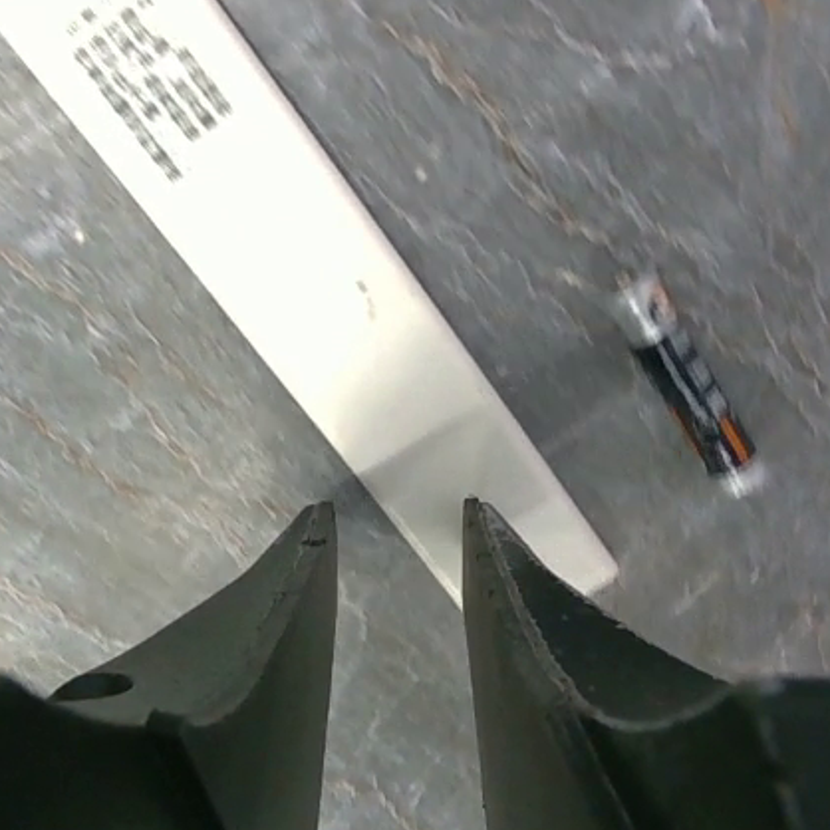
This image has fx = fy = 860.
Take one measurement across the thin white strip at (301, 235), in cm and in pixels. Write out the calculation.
True span ≈ 2.8 cm
Endpoints: (219, 302), (352, 195)
Span in pixels = √((352 − 219)² + (302 − 195)²) = 171 px
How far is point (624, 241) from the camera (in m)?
0.141
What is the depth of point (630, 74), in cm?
13.2
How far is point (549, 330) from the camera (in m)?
0.146
